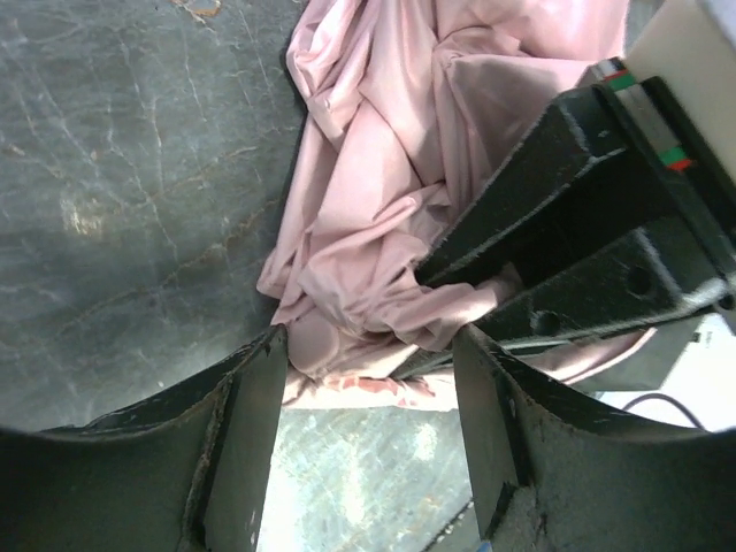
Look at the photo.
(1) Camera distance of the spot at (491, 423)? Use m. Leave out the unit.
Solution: 0.095
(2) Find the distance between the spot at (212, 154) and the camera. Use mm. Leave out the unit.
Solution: 139
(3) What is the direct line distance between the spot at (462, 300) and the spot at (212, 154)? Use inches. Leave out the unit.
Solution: 3.5
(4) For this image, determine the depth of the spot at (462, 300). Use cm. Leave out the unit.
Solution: 13.8
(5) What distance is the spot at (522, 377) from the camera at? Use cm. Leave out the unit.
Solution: 9.6
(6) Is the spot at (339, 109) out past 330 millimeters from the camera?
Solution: No.
